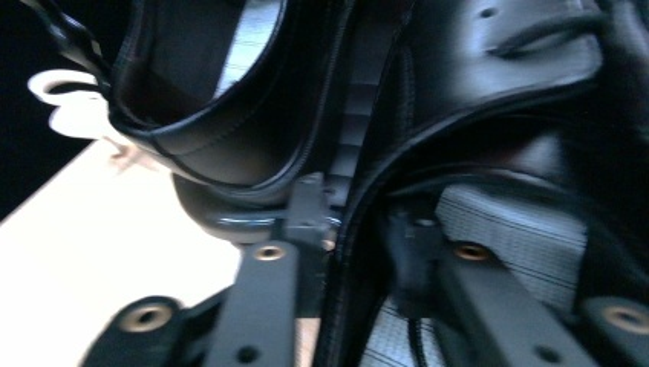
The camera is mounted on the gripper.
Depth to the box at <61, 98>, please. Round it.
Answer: 0.33 meters.
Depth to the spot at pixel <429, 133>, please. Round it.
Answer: 0.07 meters.
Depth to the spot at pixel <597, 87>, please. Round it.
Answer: 0.06 meters.
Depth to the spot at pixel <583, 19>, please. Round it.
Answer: 0.06 meters.
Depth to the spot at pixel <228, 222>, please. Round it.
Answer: 0.19 meters.
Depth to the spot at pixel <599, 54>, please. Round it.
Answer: 0.06 meters.
